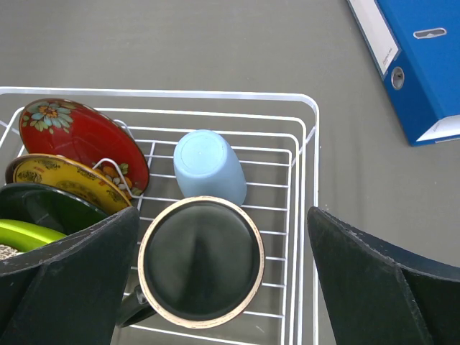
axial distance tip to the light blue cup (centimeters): 8
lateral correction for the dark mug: left
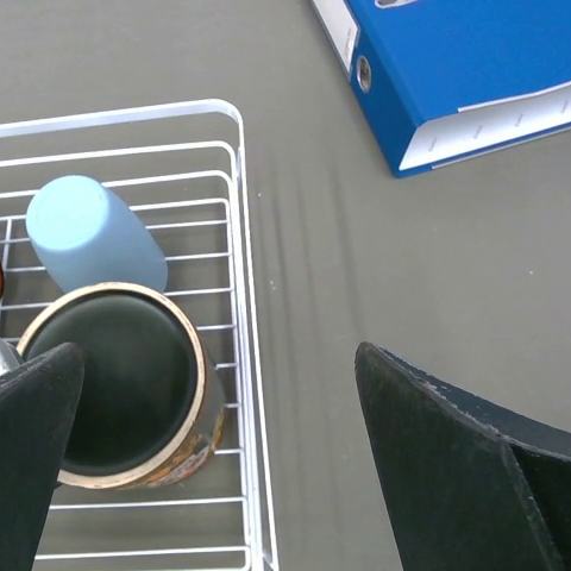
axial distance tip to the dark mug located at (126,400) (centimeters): 3
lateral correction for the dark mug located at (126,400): left
